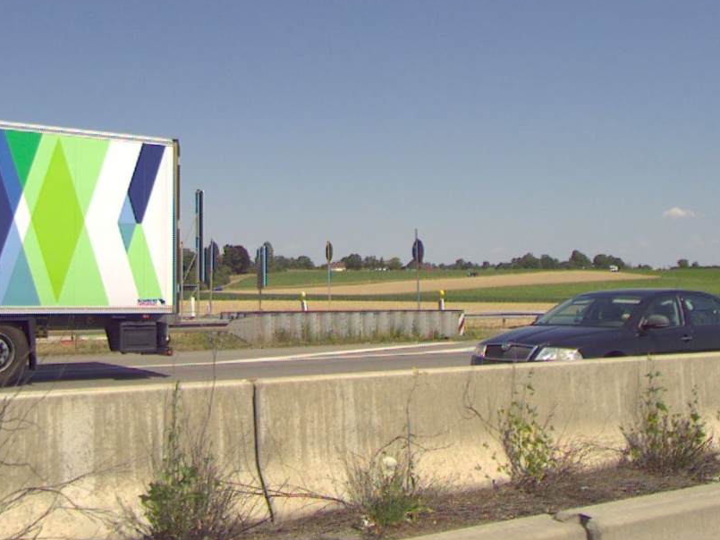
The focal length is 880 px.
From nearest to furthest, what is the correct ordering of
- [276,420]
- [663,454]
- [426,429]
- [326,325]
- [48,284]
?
[276,420]
[426,429]
[663,454]
[48,284]
[326,325]

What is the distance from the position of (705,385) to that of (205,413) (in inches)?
195

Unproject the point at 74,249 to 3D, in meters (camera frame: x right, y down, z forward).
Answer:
(-4.60, -0.31, 13.73)

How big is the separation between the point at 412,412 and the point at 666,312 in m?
6.20

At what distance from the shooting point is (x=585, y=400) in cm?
715

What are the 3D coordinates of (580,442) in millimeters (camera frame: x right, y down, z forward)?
(1640, 1248, 6922)

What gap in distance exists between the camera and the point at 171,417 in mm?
4778

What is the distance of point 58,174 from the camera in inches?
535

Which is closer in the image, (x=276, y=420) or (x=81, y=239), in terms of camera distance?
(x=276, y=420)

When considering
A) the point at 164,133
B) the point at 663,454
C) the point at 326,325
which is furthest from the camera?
the point at 326,325

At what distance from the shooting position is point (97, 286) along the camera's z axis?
14.0 m

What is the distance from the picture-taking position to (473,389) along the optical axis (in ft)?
21.1

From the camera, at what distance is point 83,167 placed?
45.5 feet

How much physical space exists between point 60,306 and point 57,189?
1.79 meters

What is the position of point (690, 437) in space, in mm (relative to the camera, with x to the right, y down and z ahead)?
(2529, 1251, 7215)

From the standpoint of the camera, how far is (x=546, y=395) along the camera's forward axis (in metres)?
6.78

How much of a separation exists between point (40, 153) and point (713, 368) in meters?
10.0

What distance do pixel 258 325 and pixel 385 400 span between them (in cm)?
1865

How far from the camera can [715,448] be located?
24.9 ft

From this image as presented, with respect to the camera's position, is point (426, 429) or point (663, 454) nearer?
point (426, 429)

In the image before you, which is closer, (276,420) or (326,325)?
(276,420)

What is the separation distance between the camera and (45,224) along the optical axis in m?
13.5

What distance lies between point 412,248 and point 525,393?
75.8ft
